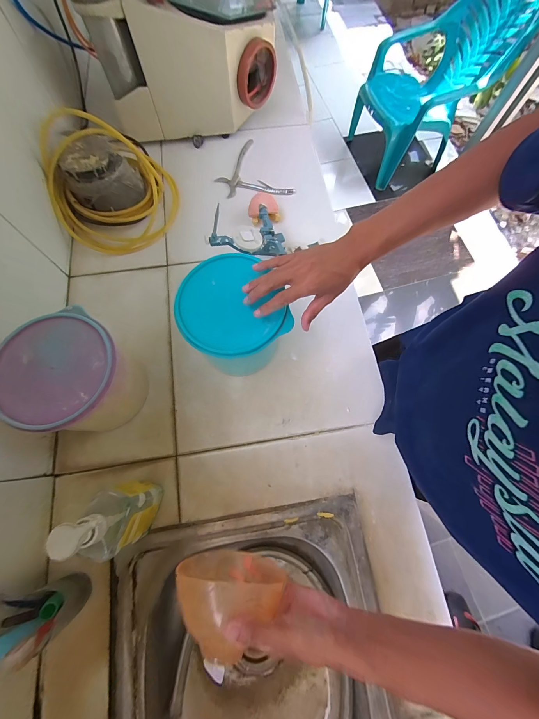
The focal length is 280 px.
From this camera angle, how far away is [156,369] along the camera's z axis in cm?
53.4

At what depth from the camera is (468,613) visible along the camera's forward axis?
106.3 centimetres

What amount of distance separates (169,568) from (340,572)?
0.274 m

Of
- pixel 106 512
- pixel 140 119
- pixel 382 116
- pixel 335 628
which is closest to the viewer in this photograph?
pixel 335 628

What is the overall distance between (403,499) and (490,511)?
26.1cm

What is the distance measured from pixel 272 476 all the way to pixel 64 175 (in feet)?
2.350

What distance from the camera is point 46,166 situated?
54.1 cm

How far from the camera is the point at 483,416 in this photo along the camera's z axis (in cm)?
24.9

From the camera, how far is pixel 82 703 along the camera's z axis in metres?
0.380

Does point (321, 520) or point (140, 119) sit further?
point (140, 119)

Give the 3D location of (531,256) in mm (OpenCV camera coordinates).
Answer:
(227, -89, 243)

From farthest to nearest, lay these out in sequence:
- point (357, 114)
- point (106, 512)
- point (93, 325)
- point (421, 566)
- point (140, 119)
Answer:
1. point (357, 114)
2. point (140, 119)
3. point (421, 566)
4. point (93, 325)
5. point (106, 512)

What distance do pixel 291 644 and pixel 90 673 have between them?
12.97 inches

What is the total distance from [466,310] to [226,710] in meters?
0.737

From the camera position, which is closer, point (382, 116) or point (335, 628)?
point (335, 628)

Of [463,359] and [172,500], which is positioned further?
[172,500]

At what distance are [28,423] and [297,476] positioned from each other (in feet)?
1.301

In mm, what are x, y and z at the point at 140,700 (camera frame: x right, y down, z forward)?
(-185, 490, 404)

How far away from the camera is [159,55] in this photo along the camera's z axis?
56.5cm

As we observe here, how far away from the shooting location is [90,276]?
1.961ft

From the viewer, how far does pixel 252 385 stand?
531 mm

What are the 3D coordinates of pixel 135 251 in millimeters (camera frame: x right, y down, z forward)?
(-294, -236, 615)

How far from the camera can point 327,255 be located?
382mm
